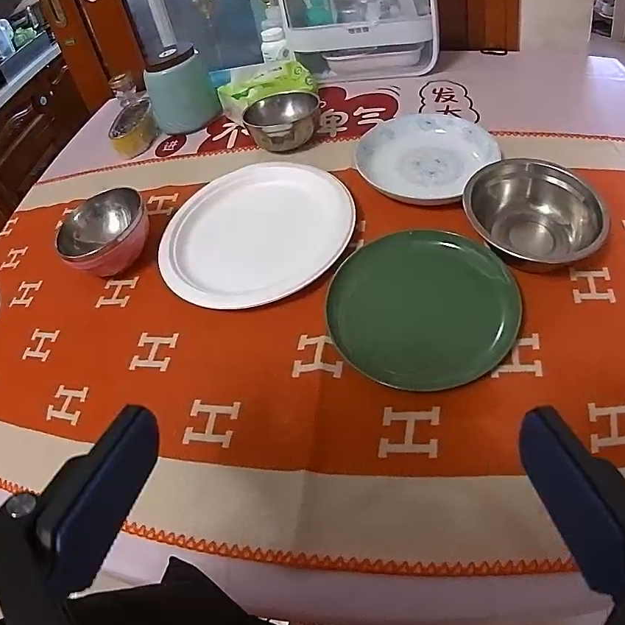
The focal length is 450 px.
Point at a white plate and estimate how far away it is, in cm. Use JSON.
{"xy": [265, 230], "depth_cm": 51.0}
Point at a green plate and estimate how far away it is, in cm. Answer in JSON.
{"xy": [420, 309], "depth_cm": 40.6}
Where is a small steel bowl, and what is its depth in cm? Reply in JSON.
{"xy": [282, 120], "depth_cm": 61.2}
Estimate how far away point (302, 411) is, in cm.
36.6
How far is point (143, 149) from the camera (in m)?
0.688
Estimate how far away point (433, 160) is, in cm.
54.3
